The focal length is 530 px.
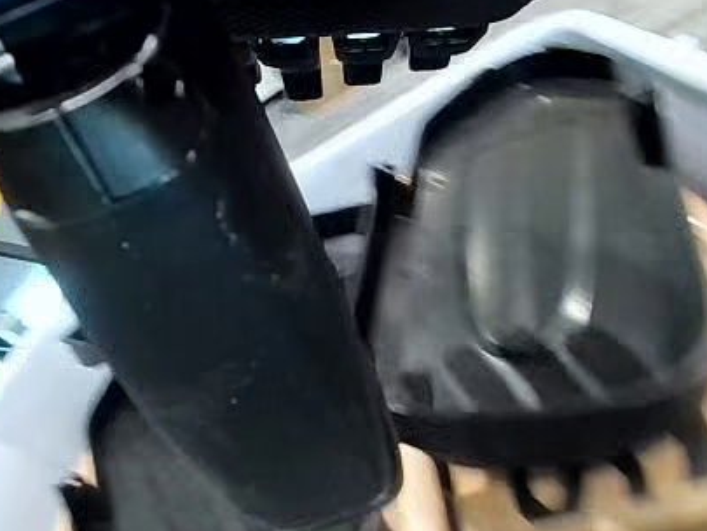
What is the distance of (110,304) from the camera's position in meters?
0.062

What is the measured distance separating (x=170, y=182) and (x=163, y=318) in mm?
18

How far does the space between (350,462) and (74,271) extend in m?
0.049

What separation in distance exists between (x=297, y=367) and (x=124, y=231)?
0.097 ft

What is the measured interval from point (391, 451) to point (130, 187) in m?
0.060

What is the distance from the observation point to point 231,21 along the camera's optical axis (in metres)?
0.063

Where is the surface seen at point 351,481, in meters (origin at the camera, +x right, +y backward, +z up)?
(-0.001, -0.084, -0.033)

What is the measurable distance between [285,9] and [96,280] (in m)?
0.040

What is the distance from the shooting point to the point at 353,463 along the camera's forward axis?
0.272 ft

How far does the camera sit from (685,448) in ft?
0.606

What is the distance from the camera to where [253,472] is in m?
0.079

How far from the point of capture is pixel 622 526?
0.591 feet

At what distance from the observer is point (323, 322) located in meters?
0.075

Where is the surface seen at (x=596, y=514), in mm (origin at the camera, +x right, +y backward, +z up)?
(78, -186, -80)

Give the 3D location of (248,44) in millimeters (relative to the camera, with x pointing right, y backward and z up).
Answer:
(-15, -72, 32)

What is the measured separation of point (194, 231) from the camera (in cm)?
6.0

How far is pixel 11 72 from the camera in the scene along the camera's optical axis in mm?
56

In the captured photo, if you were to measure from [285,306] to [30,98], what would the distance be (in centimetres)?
3.9
